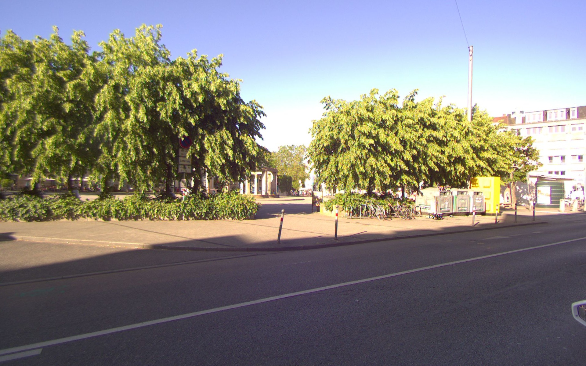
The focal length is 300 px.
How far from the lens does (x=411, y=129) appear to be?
16.2 metres

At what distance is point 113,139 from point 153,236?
5200 millimetres

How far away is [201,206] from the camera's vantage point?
1358 cm

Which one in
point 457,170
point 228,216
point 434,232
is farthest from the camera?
point 457,170

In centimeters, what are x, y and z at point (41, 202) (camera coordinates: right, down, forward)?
(-1009, 68, 1197)

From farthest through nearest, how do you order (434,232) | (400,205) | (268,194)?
(268,194) > (400,205) > (434,232)

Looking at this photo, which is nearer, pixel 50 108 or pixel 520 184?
pixel 50 108

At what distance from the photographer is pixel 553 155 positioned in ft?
224

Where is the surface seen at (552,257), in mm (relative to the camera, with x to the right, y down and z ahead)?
(5824, 1571, 6803)

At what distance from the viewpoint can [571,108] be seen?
211 feet

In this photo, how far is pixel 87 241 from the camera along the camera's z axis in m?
8.39

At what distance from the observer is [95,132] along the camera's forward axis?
36.3ft

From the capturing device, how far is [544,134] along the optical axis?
65.8m

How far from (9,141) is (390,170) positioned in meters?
16.5

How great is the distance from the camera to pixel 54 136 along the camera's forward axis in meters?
11.1

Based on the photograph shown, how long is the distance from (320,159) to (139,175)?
9401 millimetres

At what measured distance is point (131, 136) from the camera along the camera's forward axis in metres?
12.1

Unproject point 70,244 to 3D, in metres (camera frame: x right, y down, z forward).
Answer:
(-6.08, 1.53, 8.14)

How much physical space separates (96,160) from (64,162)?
4.88 feet

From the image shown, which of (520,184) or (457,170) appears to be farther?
(520,184)

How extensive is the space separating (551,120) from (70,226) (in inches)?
3342

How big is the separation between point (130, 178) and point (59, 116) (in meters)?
3.38

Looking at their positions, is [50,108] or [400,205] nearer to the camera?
[50,108]
